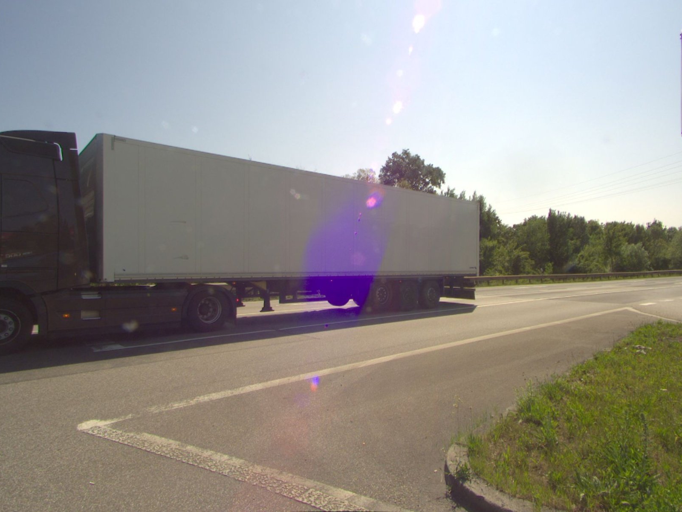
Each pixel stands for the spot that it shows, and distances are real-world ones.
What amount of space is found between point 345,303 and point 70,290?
339 inches

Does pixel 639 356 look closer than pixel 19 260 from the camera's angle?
Yes

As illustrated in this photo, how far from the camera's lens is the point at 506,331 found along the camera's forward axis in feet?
32.3

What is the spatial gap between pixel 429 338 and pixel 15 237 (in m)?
7.95

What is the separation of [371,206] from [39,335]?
9.05 m

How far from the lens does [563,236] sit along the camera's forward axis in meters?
66.2

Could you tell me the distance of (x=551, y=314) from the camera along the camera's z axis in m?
13.4

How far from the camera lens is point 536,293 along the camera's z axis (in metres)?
23.8

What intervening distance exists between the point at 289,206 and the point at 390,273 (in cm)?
424

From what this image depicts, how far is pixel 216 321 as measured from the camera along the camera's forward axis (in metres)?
9.73

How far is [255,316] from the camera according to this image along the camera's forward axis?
12700 mm

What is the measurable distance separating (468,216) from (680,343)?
30.8 feet

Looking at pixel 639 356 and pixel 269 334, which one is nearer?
pixel 639 356

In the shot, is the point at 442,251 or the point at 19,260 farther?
the point at 442,251

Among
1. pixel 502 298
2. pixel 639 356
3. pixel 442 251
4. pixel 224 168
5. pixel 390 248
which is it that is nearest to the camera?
pixel 639 356

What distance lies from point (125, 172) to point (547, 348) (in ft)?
29.1

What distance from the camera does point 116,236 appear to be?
8.40 metres

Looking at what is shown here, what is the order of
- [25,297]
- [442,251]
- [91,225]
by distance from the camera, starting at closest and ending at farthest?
1. [25,297]
2. [91,225]
3. [442,251]

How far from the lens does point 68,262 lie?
782 cm

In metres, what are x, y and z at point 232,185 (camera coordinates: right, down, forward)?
(-2.59, -1.62, 10.05)

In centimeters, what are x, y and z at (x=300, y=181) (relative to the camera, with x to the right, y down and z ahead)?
(-110, -193, 1132)

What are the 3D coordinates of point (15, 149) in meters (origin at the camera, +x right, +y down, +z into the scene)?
(-5.73, -1.80, 7.39)

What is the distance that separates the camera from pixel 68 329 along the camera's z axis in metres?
7.78
